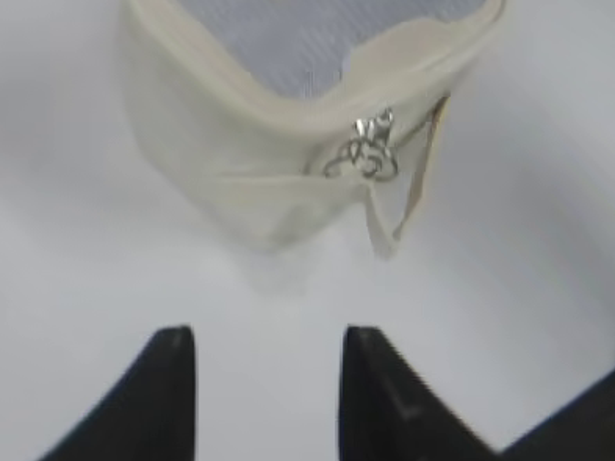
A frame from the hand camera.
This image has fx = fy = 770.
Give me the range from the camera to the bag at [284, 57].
Approximately 34.7 cm.

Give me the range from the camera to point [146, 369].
Approximately 10.1 cm.

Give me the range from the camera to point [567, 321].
Approximately 47.0 cm.

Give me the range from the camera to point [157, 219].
Approximately 45.4 cm.

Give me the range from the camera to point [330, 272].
Approximately 45.8 cm.

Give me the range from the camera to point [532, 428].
Approximately 44.2 cm.

